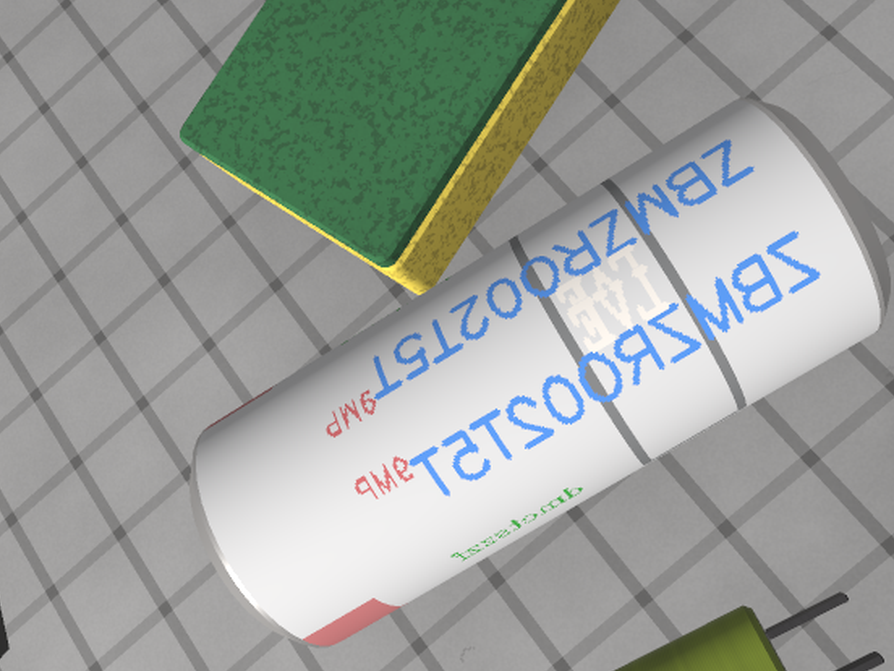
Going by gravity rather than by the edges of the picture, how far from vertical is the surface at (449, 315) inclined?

Approx. 62 deg

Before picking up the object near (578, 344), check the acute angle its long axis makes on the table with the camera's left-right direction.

Approx. 28 deg

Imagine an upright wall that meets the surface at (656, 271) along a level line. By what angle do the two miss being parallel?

Approx. 86 deg

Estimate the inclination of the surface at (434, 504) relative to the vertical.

Approx. 53 deg

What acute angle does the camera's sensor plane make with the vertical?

Approx. 68 deg

